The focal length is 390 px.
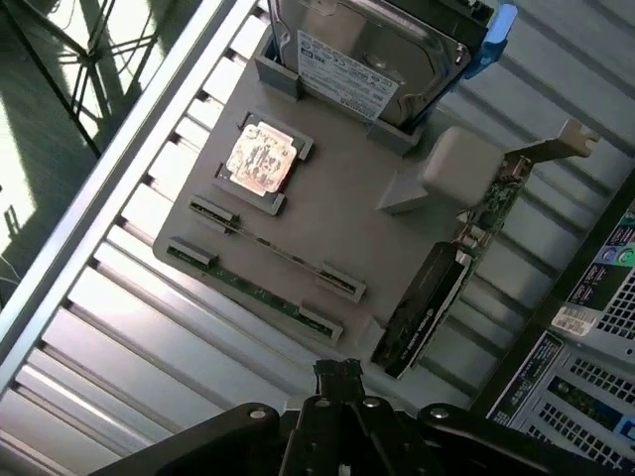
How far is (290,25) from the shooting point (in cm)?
20.9

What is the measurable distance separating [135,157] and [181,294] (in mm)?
117

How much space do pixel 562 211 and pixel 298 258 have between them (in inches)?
8.69

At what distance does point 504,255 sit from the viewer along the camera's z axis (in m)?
0.320

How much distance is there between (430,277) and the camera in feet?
0.843

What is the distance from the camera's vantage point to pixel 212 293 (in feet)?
1.033

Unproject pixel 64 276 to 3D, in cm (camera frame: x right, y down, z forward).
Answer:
(-20.4, 2.7, 31.3)

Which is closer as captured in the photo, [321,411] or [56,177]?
[321,411]

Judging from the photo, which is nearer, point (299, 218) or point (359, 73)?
point (359, 73)

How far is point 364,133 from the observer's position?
30.8 centimetres

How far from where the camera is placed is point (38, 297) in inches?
12.36

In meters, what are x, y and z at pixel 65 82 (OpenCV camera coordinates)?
(-0.737, -0.472, 1.137)

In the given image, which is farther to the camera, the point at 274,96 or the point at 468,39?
the point at 274,96

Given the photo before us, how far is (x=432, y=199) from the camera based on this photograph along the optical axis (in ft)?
0.658

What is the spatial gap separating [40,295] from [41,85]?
3.701 ft

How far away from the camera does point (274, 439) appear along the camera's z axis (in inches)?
3.79

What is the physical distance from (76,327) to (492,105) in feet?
1.258

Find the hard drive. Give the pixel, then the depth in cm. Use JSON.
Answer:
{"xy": [371, 50], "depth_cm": 19.1}
